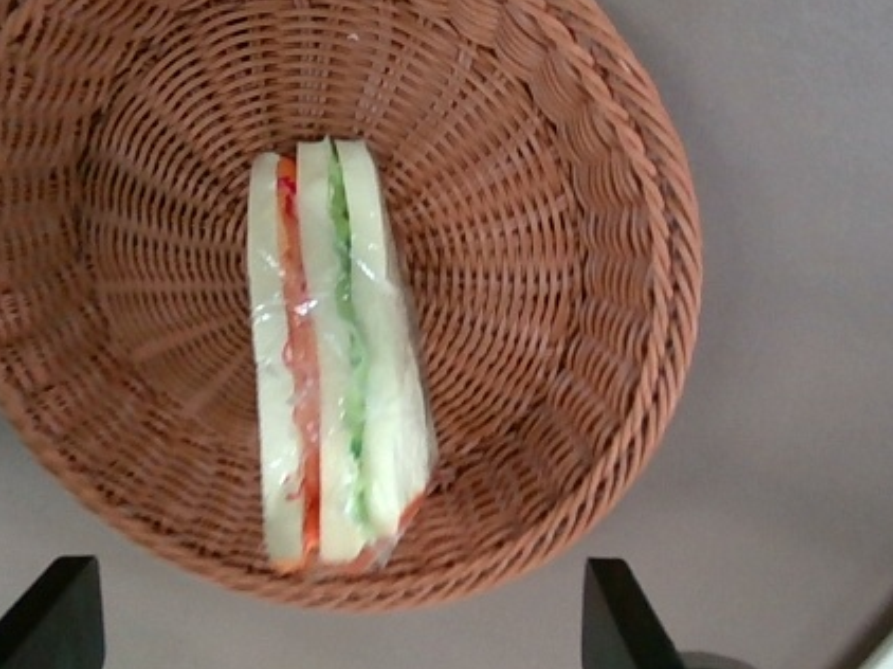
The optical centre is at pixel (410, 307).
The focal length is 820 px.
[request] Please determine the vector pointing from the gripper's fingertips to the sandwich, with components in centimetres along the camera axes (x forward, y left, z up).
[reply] (10.9, 1.5, 3.4)
